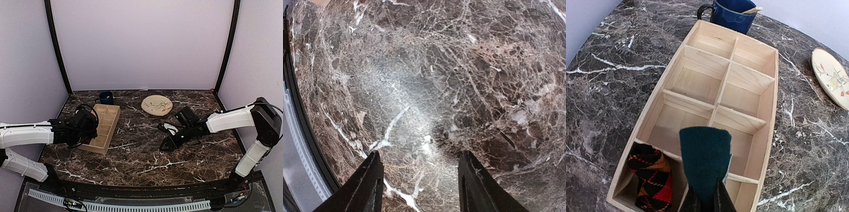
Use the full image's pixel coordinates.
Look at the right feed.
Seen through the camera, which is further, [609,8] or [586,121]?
[609,8]

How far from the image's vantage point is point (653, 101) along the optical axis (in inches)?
6.86

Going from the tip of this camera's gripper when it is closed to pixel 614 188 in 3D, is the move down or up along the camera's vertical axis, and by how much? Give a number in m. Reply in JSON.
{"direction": "down", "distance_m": 0.035}

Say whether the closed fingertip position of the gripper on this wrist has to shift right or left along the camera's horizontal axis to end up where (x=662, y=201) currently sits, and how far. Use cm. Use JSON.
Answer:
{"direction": "left", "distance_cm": 4.6}

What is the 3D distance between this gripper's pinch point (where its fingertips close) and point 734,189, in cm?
12.3

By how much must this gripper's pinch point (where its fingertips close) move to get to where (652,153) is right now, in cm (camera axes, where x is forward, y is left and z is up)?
(5.3, 5.5, 0.4)

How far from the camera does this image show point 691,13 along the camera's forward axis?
339mm

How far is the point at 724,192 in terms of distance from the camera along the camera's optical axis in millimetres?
71

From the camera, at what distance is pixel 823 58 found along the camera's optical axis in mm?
343

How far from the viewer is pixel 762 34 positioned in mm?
347

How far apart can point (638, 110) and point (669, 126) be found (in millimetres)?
55

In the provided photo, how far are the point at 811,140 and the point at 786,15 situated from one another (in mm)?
405

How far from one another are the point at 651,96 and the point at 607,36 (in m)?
0.238

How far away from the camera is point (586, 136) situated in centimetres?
18.8

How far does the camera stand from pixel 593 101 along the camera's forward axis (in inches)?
8.35

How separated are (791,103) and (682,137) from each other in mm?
259

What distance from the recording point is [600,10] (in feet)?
1.042

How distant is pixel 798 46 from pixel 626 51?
44.5 centimetres

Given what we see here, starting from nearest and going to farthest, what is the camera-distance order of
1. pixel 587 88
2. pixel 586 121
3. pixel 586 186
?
1. pixel 586 186
2. pixel 586 121
3. pixel 587 88

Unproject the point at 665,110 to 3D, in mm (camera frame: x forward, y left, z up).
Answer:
(226, 58, -5)

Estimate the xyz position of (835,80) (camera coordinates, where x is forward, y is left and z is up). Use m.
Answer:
(0.321, -0.381, 0.076)

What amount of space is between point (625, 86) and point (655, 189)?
6.87 inches

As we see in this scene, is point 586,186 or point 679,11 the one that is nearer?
point 586,186

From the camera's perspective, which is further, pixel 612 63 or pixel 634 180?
pixel 612 63

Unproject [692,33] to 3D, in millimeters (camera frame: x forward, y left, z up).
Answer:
(229, 19, 121)

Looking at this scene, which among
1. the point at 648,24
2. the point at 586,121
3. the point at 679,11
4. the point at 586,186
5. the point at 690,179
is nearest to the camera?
the point at 690,179

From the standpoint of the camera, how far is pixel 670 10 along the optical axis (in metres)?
0.337
